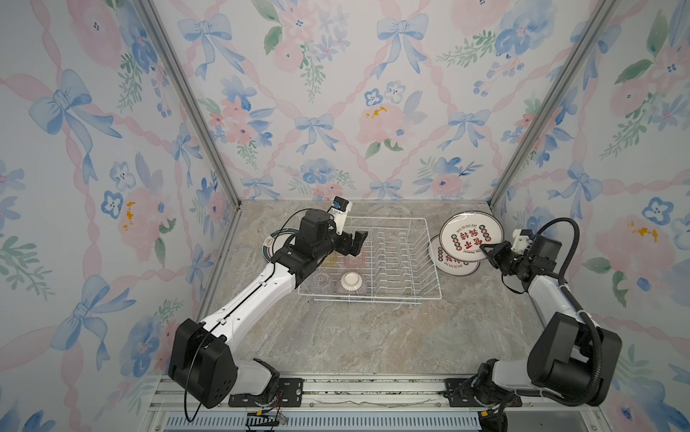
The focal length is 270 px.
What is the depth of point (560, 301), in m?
0.514
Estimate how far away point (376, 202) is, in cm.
124.1
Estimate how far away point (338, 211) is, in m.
0.668
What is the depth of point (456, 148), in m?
1.051
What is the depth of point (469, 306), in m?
0.924
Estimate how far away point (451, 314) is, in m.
0.904
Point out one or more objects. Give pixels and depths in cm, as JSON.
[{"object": "clear glass cup", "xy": [321, 279], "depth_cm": 86.1}, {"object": "yellow glass cup", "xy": [331, 261], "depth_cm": 97.8}, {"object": "pink glass cup", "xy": [358, 261], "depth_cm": 93.9}, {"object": "striped ceramic bowl", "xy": [351, 281], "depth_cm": 89.3}, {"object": "white wire dish rack", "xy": [395, 263], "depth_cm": 102.5}]
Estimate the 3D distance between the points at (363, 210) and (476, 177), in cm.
51.0
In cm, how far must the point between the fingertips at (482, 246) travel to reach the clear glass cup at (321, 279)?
53.9
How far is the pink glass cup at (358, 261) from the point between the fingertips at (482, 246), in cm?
41.3
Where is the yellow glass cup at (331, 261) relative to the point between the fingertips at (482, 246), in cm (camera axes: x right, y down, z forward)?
-50.3, 6.1, 9.7
